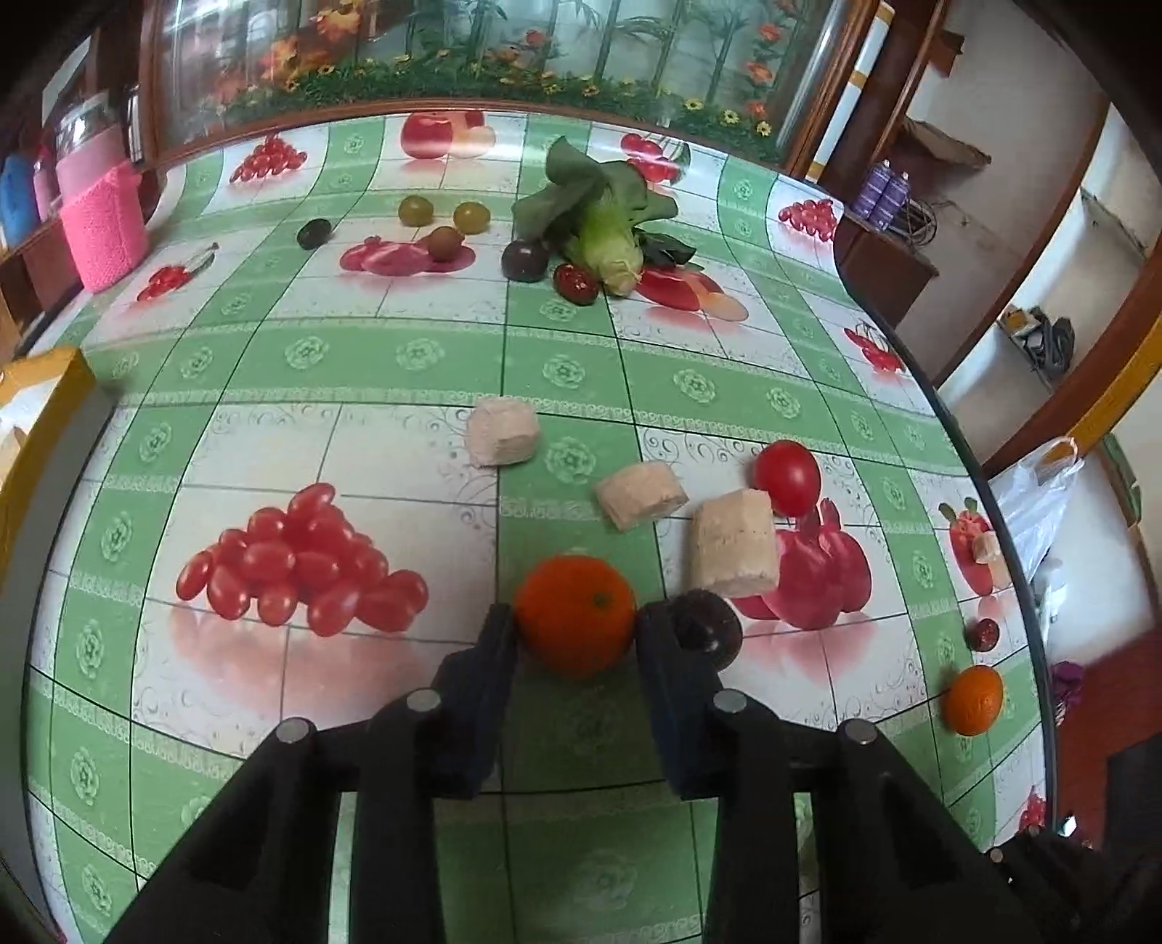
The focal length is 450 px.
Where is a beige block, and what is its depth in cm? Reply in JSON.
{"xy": [736, 552], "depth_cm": 13.5}
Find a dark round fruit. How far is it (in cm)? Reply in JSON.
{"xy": [526, 260], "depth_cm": 22.5}
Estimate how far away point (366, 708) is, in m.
0.109
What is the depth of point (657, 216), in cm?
26.1
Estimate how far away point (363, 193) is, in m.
0.283
